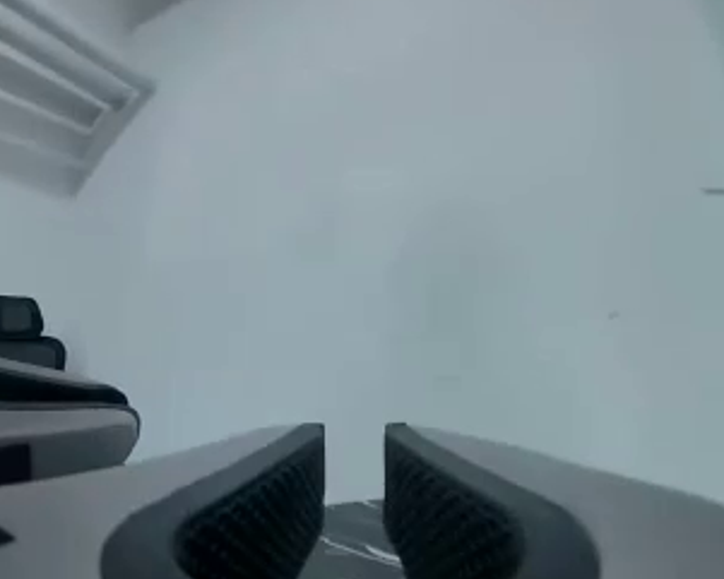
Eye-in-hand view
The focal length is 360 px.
**Question:** whats closer to the camera pixel [626, 251] or pixel [39, 361]
**Answer:** Pixel [626, 251].

**Question:** Which object, pixel [102, 363] or pixel [571, 58], has more distance to the camera?
**Answer:** Pixel [102, 363].

**Question:** Which has the larger distance to the camera, pixel [191, 34] or pixel [215, 335]?
**Answer:** Pixel [191, 34].

**Question:** distance camera pixel [104, 111]
Round it.
**Answer:** About 136 centimeters.

**Question:** Between pixel [39, 361] and pixel [626, 251], how far is it? Round it.
**Answer:** About 182 centimeters.

